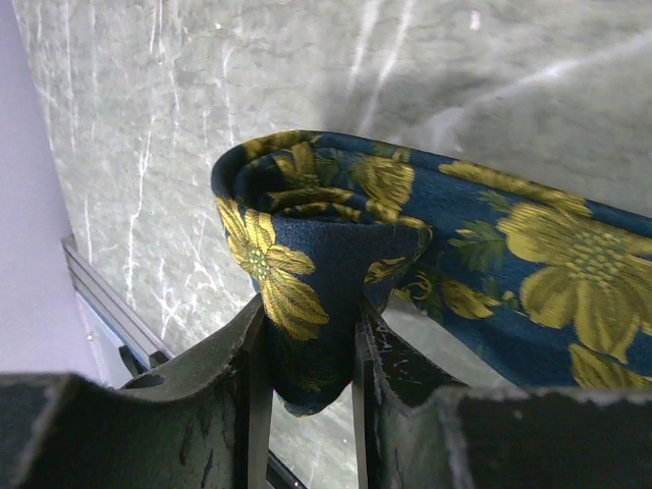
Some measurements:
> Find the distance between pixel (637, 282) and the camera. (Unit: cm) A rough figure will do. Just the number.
11
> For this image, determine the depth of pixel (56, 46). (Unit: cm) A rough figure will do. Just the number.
33
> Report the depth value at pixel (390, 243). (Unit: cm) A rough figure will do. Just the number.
12
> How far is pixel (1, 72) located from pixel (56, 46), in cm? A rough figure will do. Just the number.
10
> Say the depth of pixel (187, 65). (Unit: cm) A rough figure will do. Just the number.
22
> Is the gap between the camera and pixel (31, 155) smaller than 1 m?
yes
